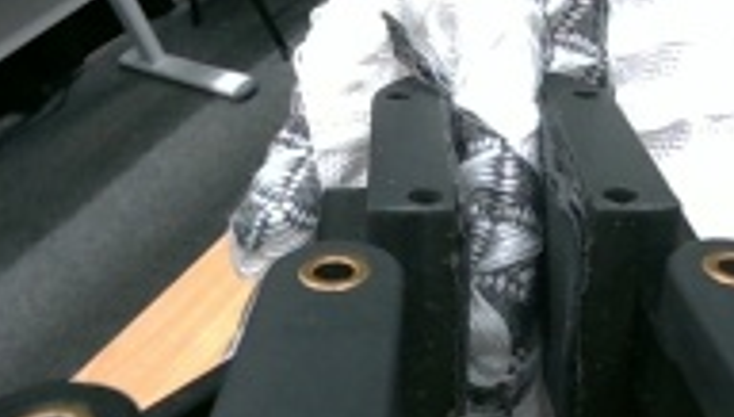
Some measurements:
Is distance camera to the spot at (300,24) smaller than 1 meter? -> No
Distance from the spot at (300,24) to the spot at (21,277) (metres)? -> About 0.9 meters
What's the camera depth reading for the spot at (472,82) (metres)? -> About 0.1 meters
From this vantage point, how far off is the spot at (1,13) (metres)? -> About 1.9 meters
